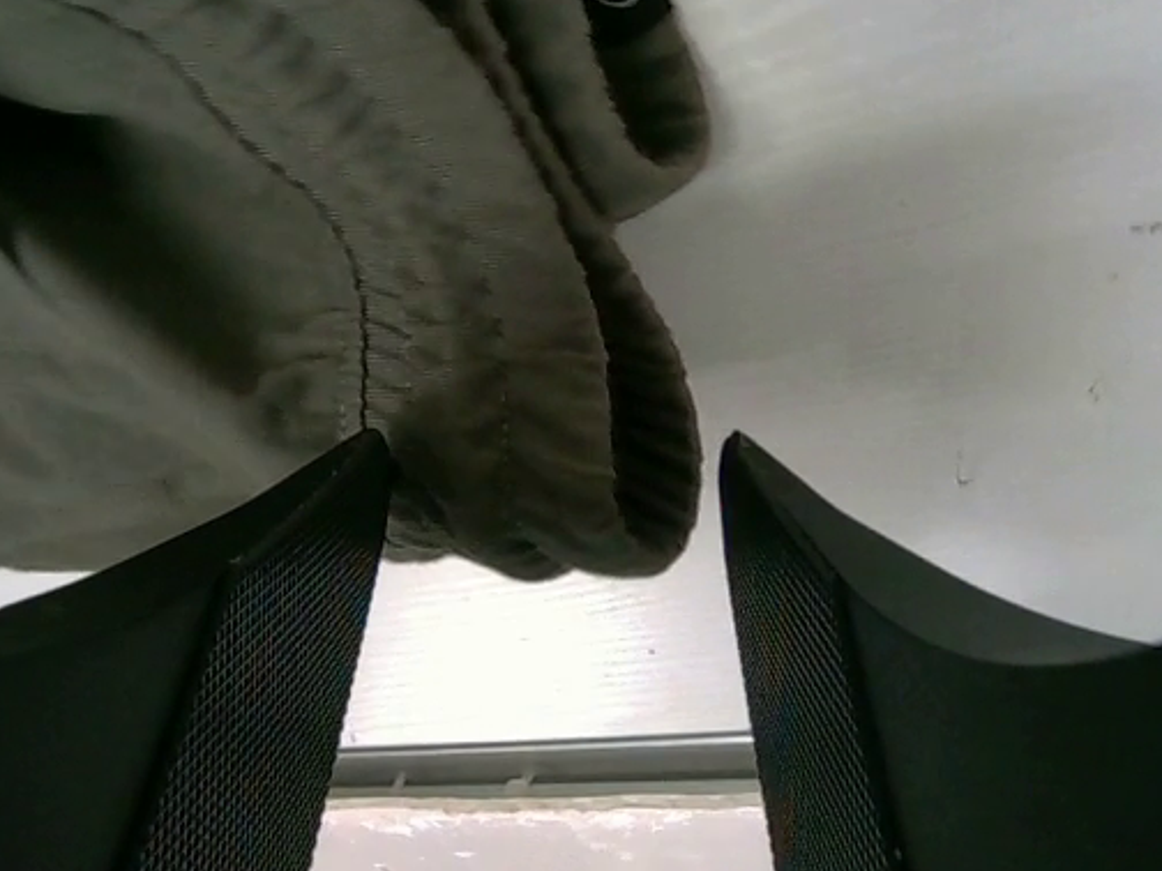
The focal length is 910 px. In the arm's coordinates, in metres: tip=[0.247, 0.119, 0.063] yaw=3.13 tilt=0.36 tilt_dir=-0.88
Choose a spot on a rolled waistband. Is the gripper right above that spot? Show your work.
Rolled waistband: at (545, 360)
Where the gripper would land: (552, 450)
Gap right in the image: about -0.003 m
Gap up in the image: about 0.013 m
Image right, in the arm's axes = (cos(yaw), sin(yaw)) = (cos(3.13), sin(3.13)) = (-1.000, 0.012)
Image up, in the arm's axes = (-sin(yaw), cos(yaw)) = (-0.012, -1.000)
Move = gap right * image right + gap up * image up = -0.003 * (-1.000, 0.012) + 0.013 * (-0.012, -1.000) = (0.003, -0.013) m
Goal = tip + move = (0.247, 0.119) + (0.003, -0.013) = (0.250, 0.106) m
Distance to move = sqrt(0.003^2 + (-0.013)^2) = 0.013 m
Lined up (within 0.02 m)? 0.013 < 0.02, so yes
